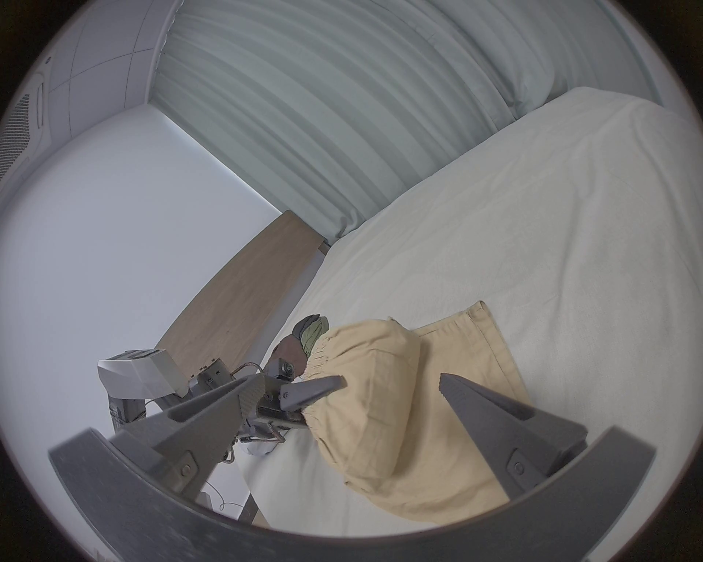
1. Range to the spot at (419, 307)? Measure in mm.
365mm
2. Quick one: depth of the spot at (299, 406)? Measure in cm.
17.9cm
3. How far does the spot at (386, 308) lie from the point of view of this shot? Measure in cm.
45.1cm
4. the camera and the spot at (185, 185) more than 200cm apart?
no
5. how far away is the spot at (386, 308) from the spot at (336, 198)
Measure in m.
1.064m
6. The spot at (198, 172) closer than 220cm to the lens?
yes
